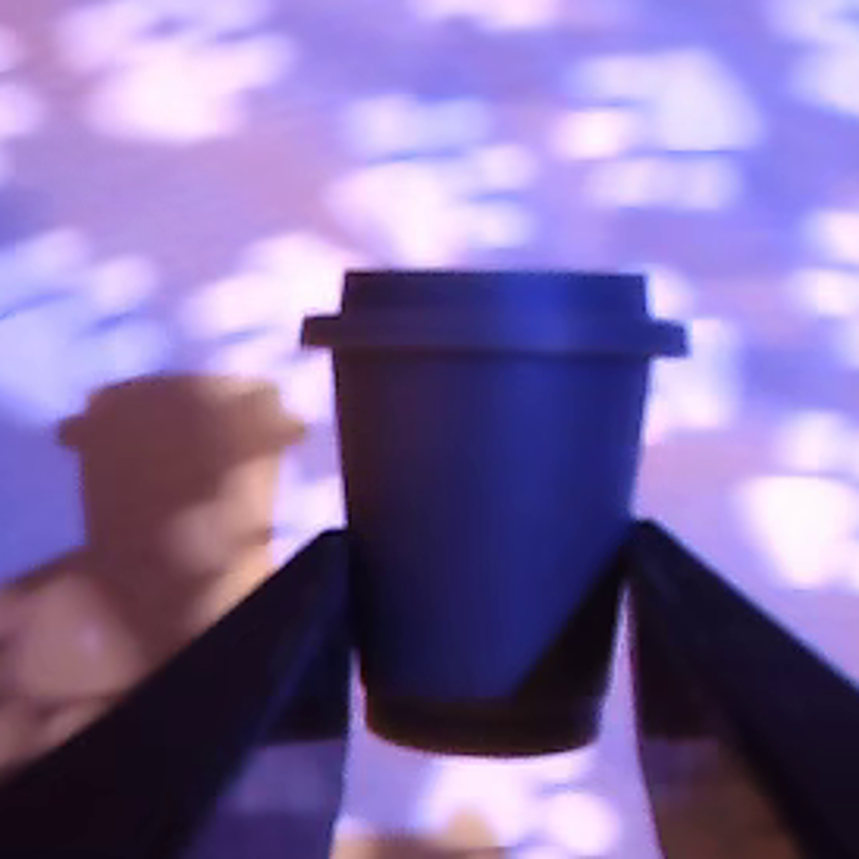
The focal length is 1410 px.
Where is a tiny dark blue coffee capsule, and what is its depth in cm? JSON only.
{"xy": [490, 387], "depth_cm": 11.7}
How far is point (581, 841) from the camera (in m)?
0.231
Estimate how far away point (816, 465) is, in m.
0.243
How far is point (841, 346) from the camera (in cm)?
24.6
